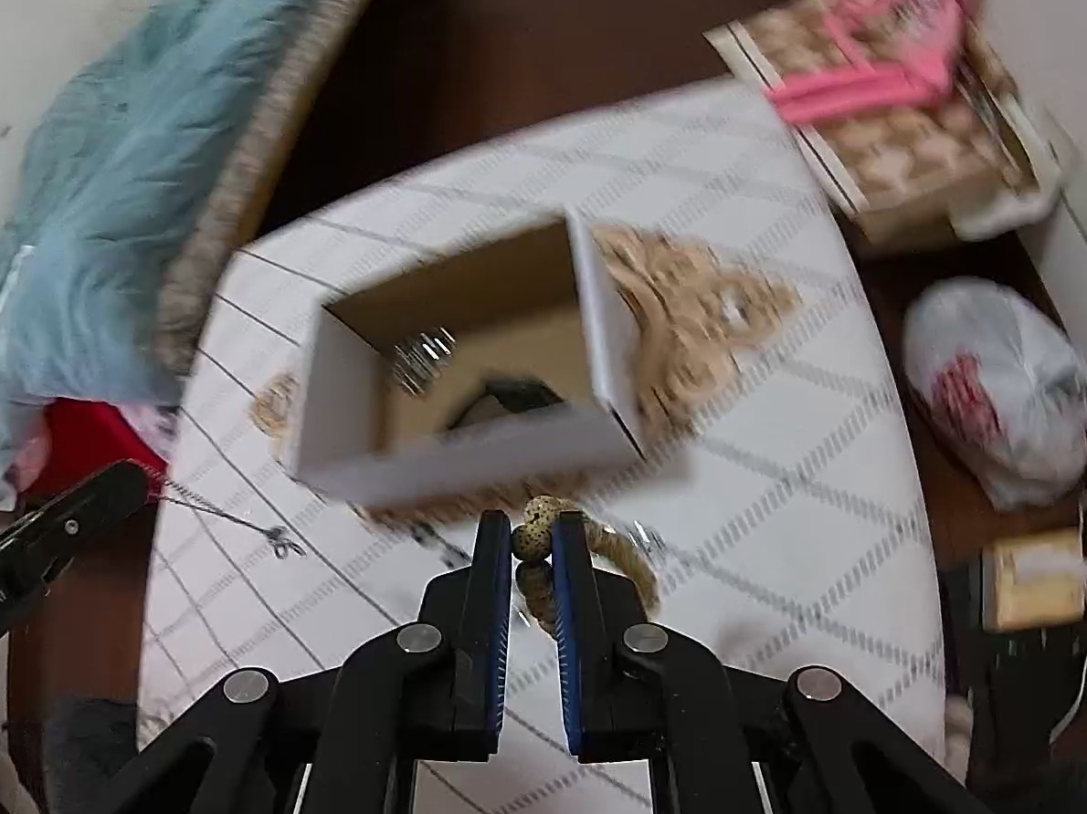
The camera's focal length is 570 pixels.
Q1. Tell me how wide the cardboard box at (531, 301) is. [inches] Reply in plain English.
A1. The breadth of the cardboard box at (531, 301) is about 5.3 inches.

Q2. If I'm looking through this camera, how far away is the white plastic bag? [inches] Reply in plain English.
A2. The distance from the camera to the white plastic bag is 17.0 inches.

Q3. I need the length of the cardboard box at (531, 301). [inches] Reply in plain English.
A3. The actual length of the cardboard box at (531, 301) is close to 7.9 inches.

